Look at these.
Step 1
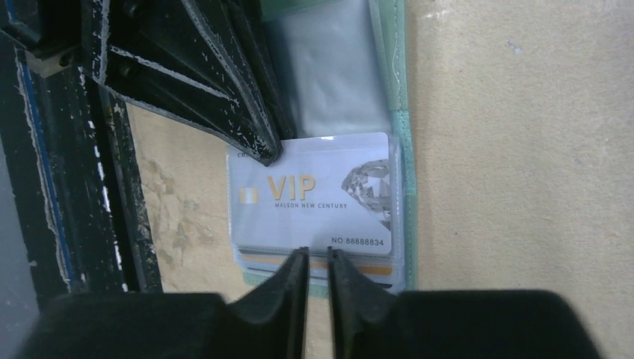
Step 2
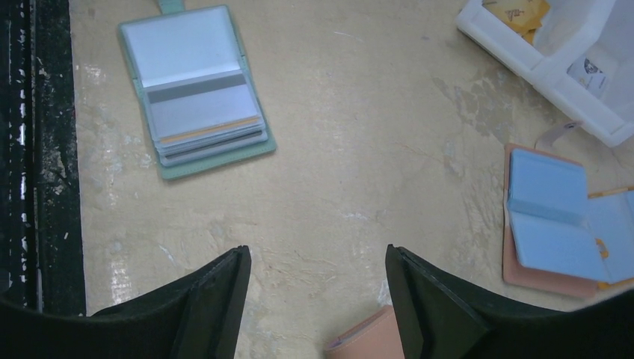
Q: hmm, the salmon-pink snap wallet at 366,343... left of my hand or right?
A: right
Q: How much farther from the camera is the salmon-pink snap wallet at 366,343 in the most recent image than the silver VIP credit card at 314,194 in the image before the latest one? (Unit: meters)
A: 0.105
